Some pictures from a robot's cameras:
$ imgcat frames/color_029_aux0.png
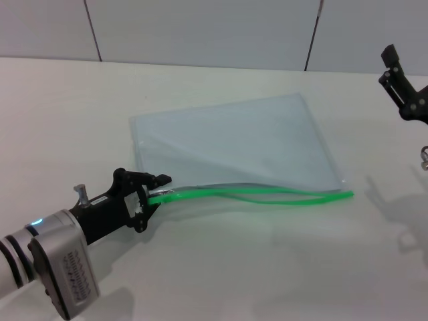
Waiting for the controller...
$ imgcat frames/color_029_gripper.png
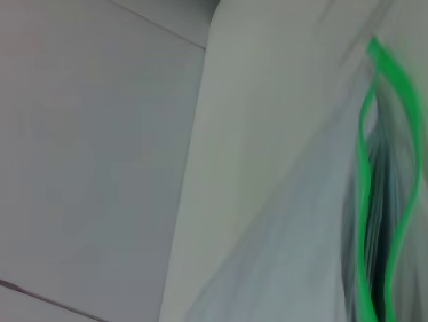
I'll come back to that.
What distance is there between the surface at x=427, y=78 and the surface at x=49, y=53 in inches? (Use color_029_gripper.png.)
17.6 in
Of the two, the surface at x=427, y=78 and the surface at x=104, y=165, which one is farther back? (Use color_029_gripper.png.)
the surface at x=104, y=165
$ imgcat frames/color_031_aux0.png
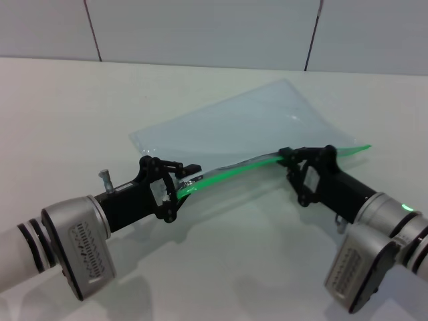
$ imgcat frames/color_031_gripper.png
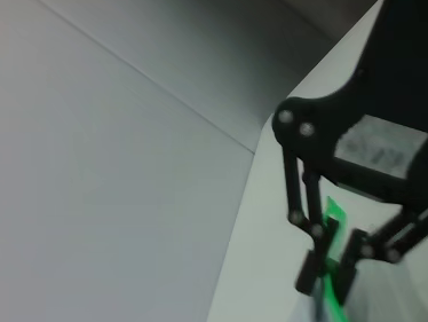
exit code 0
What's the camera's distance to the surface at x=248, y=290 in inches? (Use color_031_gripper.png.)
22.3 in
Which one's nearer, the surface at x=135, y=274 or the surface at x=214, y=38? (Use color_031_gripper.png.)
the surface at x=135, y=274
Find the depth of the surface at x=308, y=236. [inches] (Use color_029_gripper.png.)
14.8 in
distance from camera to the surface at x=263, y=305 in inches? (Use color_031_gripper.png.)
20.3 in
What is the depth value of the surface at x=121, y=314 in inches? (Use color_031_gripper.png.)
22.5 in
